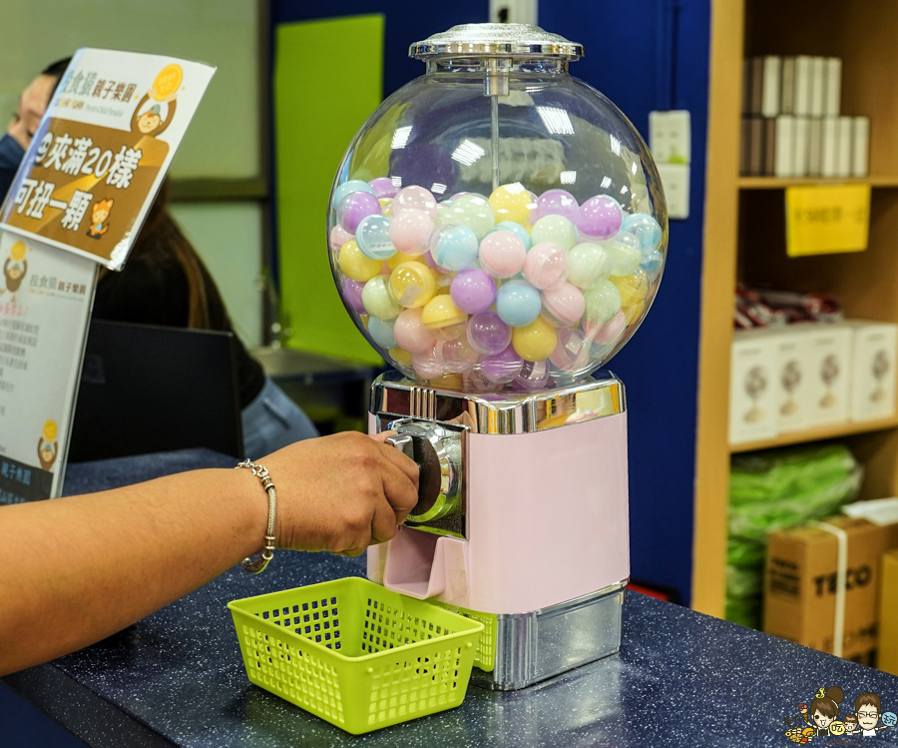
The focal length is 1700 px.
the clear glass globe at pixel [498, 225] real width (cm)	22.3
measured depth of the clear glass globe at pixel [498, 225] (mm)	1087
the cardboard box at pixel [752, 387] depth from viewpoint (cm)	235.0
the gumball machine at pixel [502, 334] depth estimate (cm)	109.9
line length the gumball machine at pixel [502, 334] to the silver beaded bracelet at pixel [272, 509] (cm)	18.6
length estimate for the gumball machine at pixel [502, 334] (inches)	17.2
